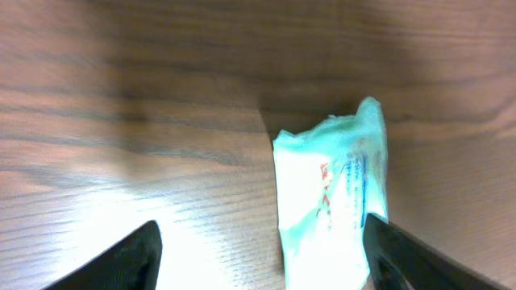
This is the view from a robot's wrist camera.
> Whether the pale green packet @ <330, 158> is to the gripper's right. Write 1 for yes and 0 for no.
1
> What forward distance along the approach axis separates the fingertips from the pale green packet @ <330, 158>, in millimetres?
65
